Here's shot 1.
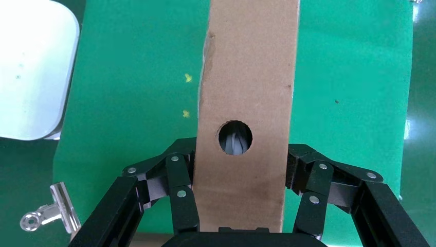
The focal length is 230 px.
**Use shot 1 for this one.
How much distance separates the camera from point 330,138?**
15.0in

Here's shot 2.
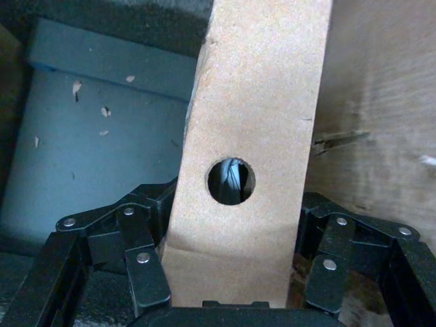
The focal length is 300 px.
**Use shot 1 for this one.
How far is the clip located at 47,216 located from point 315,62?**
19.5in

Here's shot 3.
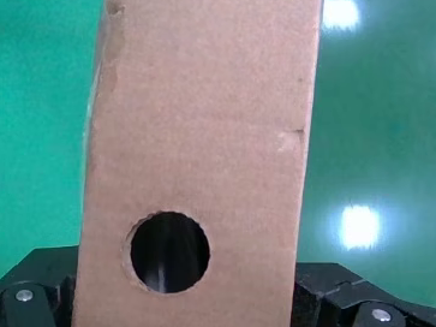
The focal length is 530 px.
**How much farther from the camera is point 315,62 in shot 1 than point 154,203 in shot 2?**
10.5in

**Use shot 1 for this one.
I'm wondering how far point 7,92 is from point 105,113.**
9.1in

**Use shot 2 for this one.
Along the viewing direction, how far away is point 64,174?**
10.8in

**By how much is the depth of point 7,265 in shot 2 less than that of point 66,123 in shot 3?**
13.4in

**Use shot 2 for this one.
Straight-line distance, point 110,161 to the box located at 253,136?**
7.8in

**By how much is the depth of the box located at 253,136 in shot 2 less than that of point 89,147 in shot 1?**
9.3in

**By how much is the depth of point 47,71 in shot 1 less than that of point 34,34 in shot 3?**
6.6in

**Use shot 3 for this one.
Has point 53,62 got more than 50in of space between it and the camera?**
No

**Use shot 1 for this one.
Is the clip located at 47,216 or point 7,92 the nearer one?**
The clip located at 47,216

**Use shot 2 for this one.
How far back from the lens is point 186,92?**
10.8in

